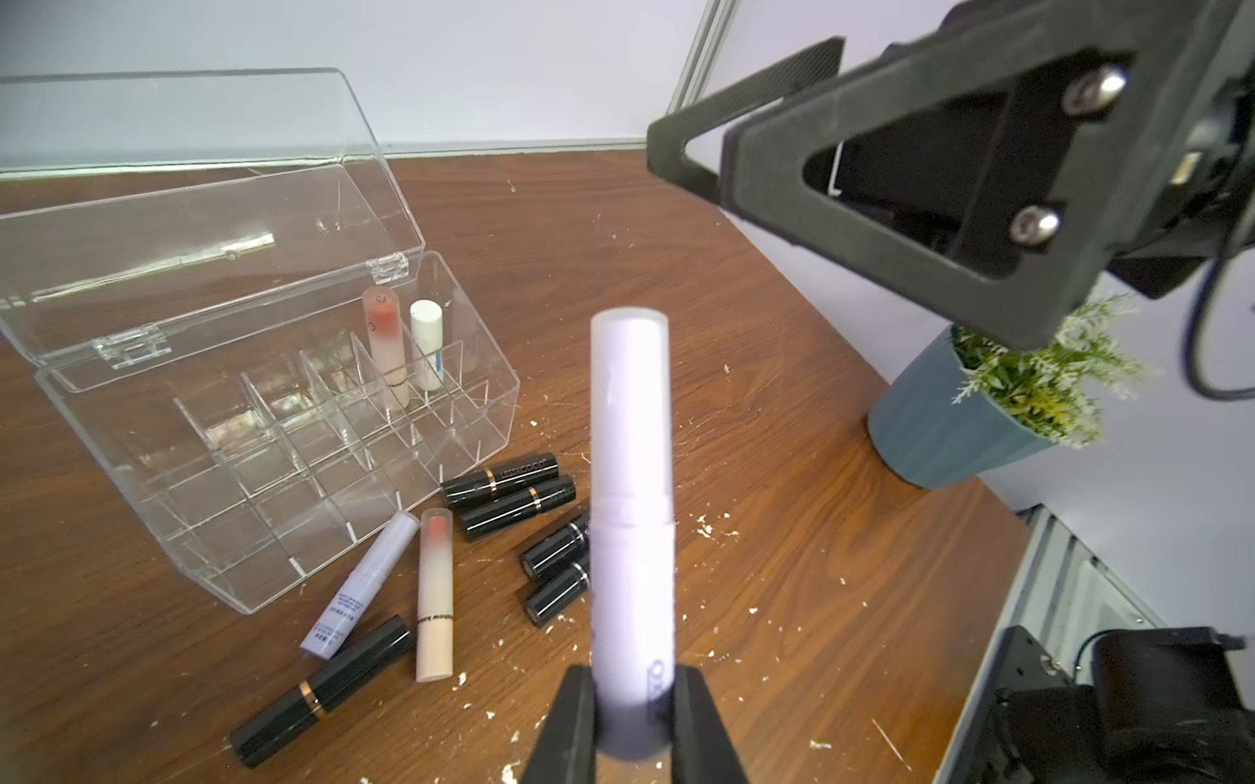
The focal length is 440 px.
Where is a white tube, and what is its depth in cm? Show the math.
Location: (634, 515)
Opposite edges: (589, 534), (674, 534)
Size in the image = 674 - 589 = 85 px
True size ≈ 1.7 cm
Distance = focal length * true size / size in the image = 440 * 1.7 / 85 = 8.8 cm
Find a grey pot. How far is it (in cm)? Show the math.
Location: (938, 442)
Opposite edges: (896, 474), (987, 396)
Size in the image = sqrt((987 - 896)^2 + (474 - 396)^2) = 120 px
True size ≈ 11.7 cm
Distance = focal length * true size / size in the image = 440 * 11.7 / 120 = 42.9 cm
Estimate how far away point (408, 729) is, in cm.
23.3
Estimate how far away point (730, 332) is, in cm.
51.3
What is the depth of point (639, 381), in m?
0.09
